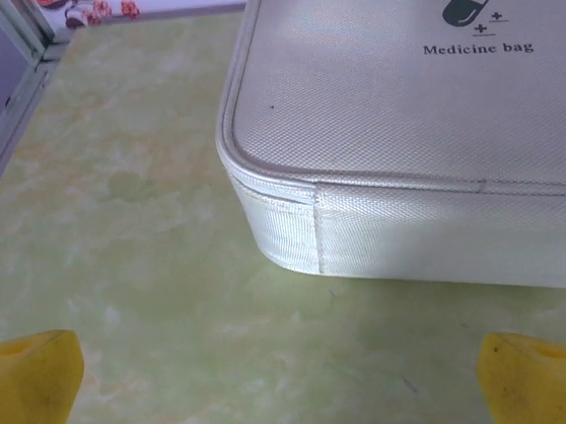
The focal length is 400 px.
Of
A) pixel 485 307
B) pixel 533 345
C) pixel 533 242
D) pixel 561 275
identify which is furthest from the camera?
pixel 485 307

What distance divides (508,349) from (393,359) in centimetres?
14.3

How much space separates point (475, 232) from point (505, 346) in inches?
4.01

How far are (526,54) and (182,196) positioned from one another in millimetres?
225

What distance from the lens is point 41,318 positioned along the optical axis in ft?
0.832

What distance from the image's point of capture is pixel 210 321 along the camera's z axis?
24.0cm

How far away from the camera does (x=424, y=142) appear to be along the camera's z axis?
176 mm

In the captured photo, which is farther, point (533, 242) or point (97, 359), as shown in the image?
point (97, 359)

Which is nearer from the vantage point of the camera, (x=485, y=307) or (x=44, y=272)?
(x=485, y=307)

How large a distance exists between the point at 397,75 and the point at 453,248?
89 millimetres

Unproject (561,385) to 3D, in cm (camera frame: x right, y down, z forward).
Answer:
(4.8, 3.0, 7.0)

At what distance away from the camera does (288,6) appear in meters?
0.238

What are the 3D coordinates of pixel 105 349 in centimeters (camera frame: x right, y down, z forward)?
(-10.7, 8.3, 23.8)

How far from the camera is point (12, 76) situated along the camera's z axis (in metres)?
0.418

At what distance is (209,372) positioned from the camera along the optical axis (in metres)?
0.225

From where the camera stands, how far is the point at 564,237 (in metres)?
0.174

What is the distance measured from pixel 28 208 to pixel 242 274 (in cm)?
18.2

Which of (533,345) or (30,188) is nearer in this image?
(533,345)

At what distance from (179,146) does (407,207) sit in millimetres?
203

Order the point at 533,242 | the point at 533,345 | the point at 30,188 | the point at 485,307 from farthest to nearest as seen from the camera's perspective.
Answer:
the point at 30,188
the point at 485,307
the point at 533,242
the point at 533,345

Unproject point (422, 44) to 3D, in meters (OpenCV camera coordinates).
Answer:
(0.073, -0.088, 0.207)

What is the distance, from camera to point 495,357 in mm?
89

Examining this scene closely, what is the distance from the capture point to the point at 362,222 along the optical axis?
18.3cm
